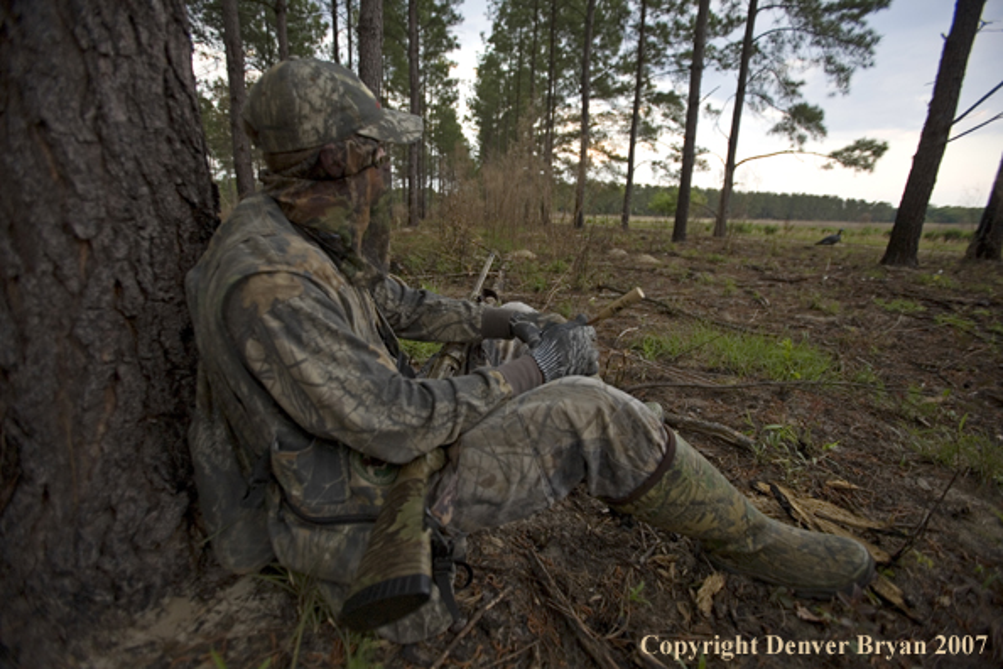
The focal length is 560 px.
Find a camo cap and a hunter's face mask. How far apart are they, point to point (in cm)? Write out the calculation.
Camo cap: at (319, 108), depth ≈ 80.1 cm
Hunter's face mask: at (336, 198), depth ≈ 82.7 cm
Offset in the image plane ≈ 12.4 cm
Depth offset = 82.7 − 80.1 = 2.6 cm
Straight-line distance = √(offset in the image plane² + depth offset²) = √(12.4² + 2.6²) = 12.7 cm
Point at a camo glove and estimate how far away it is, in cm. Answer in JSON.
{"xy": [568, 350], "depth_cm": 99.5}
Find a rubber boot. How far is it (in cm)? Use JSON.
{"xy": [743, 529], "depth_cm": 86.9}
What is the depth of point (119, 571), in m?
0.743
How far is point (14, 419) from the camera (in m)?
0.675
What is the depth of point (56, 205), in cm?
66.8
